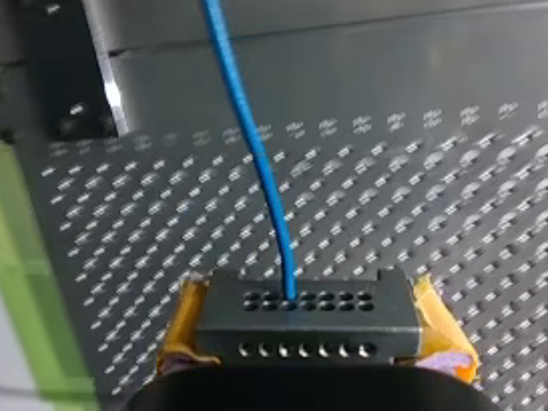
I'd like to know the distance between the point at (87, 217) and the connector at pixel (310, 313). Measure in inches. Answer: approx 13.2 inches
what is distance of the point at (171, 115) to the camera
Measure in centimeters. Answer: It's roughly 37.4 centimeters from the lens.
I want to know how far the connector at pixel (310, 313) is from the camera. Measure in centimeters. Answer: About 11.1 centimeters.
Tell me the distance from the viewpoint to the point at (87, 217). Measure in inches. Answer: Maybe 16.4 inches.
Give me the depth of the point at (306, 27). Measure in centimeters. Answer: Maybe 33.5 centimeters.
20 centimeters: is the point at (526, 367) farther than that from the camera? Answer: yes
